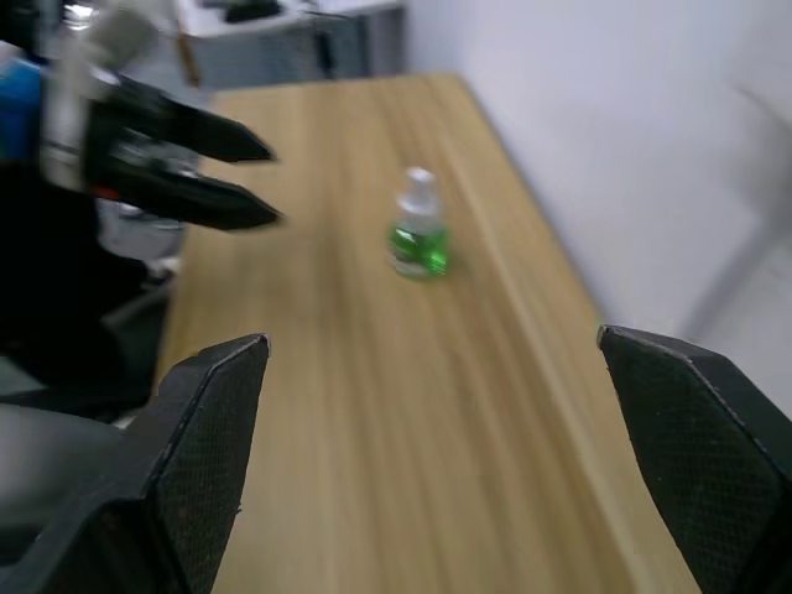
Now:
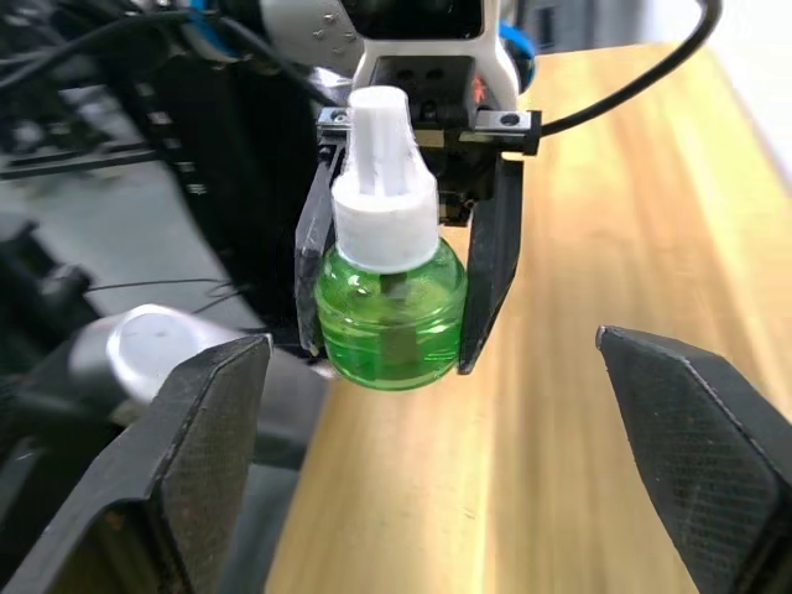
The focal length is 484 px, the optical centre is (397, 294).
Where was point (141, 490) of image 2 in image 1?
on the gripper
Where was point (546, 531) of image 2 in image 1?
[393, 549]
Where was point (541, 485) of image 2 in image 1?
[382, 507]
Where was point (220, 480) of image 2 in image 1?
on the gripper
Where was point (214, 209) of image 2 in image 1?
out of view
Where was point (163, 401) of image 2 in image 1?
on the gripper
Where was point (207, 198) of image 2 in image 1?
out of view
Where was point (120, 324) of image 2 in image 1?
out of view
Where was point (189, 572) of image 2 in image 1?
on the gripper
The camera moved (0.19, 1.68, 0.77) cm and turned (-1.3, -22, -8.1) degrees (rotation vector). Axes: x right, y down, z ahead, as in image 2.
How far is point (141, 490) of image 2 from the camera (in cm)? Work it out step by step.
In image 1: it moves with the camera, so can't triangulate
Depth by eye ≈ 5.7 cm
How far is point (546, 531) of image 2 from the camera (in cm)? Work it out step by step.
In image 1: (393, 549)
Lens distortion: small
Corrected for the turn = (393, 549) rotated by (1.3, 22, 8.1) degrees = (547, 560)
Shift in y = 560 - 531 = 29 px
Pixels from centre = 560 - 294 = 266 px
Depth = (focal length * move down - pixels from centre * move ahead) / shift = (484 * 1.68 - 266 * 0.77) / 29 = (813.12 - 204.82) / 29 = 608.3 / 29 = 21.0 cm
